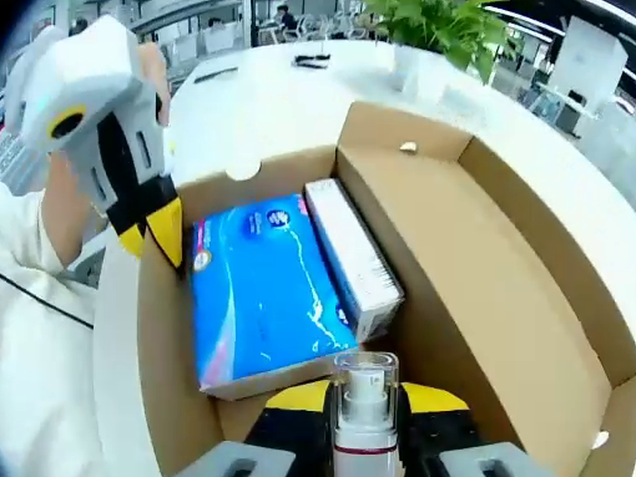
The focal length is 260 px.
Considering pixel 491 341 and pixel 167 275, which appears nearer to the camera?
pixel 491 341

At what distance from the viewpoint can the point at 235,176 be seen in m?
0.194

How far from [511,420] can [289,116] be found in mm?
516

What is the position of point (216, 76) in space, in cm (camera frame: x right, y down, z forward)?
(-38.5, -58.7, 76.8)

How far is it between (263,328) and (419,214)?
4.68 inches

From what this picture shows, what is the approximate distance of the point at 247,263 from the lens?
171 mm

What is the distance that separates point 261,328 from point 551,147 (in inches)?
31.48

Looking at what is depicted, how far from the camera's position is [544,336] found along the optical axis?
11.2 cm

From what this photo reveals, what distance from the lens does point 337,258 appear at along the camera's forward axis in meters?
0.165

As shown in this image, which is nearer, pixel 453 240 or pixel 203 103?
pixel 453 240

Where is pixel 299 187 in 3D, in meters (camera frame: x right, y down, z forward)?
(-0.016, -0.043, 0.218)

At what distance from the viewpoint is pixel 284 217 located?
0.198m

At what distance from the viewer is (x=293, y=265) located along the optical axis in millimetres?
170

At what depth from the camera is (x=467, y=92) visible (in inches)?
26.21

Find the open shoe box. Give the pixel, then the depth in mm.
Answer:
[535, 299], 134 mm

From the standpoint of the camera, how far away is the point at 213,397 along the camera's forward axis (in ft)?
0.530

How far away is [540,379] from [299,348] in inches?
5.49

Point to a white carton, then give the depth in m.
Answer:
(354,259), 0.162 m

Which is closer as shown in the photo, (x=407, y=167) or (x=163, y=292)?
(x=163, y=292)

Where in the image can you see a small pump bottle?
[364,442]
